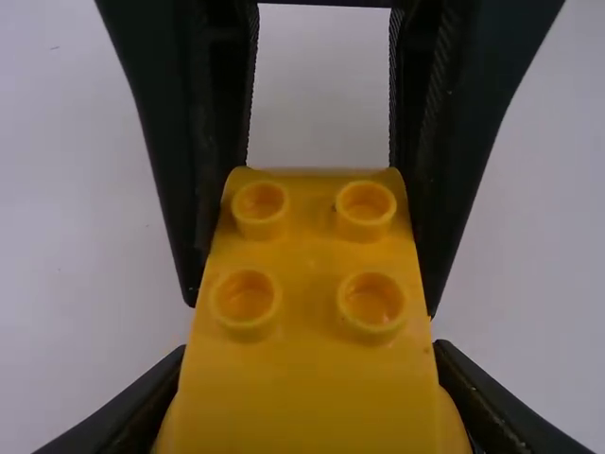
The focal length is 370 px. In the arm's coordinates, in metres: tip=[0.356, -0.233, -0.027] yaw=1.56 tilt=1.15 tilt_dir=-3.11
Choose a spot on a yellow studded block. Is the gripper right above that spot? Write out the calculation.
Yellow studded block: at (309, 358)
Where the gripper would land: (312, 364)
Gap right in the image ≈ 0.003 m
Gap up in the image ≈ -0.014 m
Image right, in the arm's axes = (cos(yaw), sin(yaw)) = (cos(1.56), sin(1.56)) = (0.011, 1.000)
Image up, in the arm's axes = (-sin(yaw), cos(yaw)) = (-1.000, 0.011)
Move = gap right × image right + gap up × image up = 0.003 × (0.011, 1.000) + (-0.014) × (-1.000, 0.011) = (0.014, 0.003) m
Goal = tip + move = (0.356, -0.233) + (0.014, 0.003) = (0.370, -0.230) m
Length of the move = √(0.014² + 0.003²) = 0.014 m
Lined up (within 0.02 m)? 0.014 < 0.02, so yes
